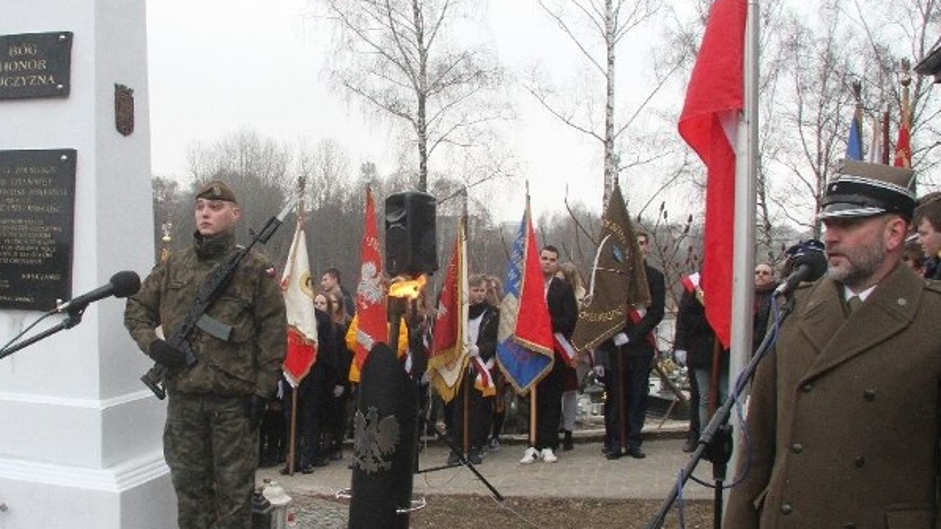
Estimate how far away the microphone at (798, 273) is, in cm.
294.7
